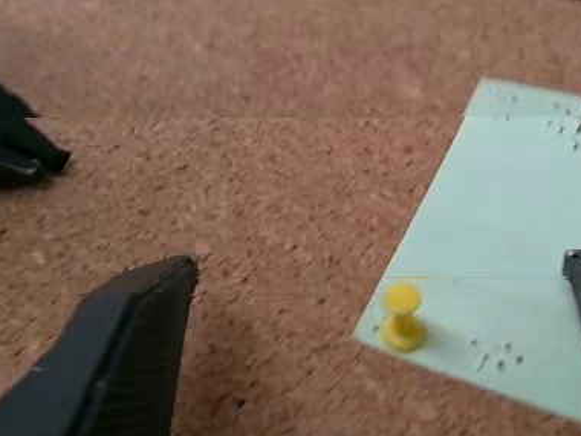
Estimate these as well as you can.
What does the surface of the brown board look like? Speckled, like cork.
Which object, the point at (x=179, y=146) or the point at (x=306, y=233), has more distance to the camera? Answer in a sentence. It's the point at (x=179, y=146).
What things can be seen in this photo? A yellow pushpin, a pale green sheet with small raised dots, a brown cork-like surface, and dark gripper parts at the edges.
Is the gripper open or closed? It looks open.
